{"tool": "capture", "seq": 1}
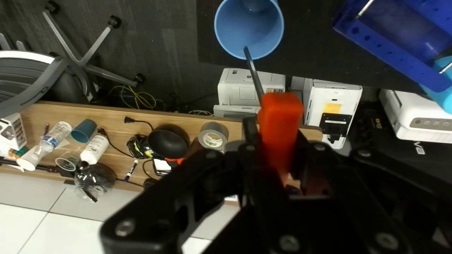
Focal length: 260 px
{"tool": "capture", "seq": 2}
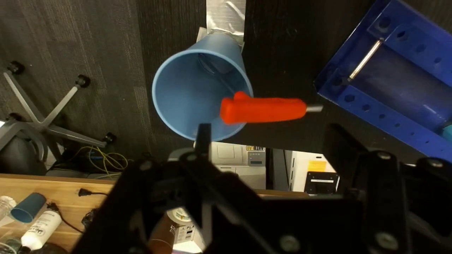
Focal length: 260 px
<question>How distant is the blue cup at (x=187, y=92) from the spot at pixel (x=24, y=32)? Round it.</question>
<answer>164 cm.</answer>
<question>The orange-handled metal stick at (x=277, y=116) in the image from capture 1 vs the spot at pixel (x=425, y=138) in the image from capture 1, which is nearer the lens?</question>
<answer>The orange-handled metal stick at (x=277, y=116) in the image from capture 1.</answer>
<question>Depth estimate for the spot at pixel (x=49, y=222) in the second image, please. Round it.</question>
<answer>92 cm.</answer>
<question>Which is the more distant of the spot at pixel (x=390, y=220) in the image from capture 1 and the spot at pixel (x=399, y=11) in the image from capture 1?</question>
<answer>The spot at pixel (x=399, y=11) in the image from capture 1.</answer>
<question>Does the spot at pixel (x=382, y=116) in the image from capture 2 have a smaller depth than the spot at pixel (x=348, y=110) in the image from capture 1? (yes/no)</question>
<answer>Yes.</answer>
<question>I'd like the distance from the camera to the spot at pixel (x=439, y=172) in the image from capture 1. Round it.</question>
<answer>132 cm.</answer>
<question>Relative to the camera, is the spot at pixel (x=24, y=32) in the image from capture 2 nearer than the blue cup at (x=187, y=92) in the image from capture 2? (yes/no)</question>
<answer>No.</answer>
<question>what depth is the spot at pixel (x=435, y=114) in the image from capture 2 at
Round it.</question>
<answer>32 cm.</answer>
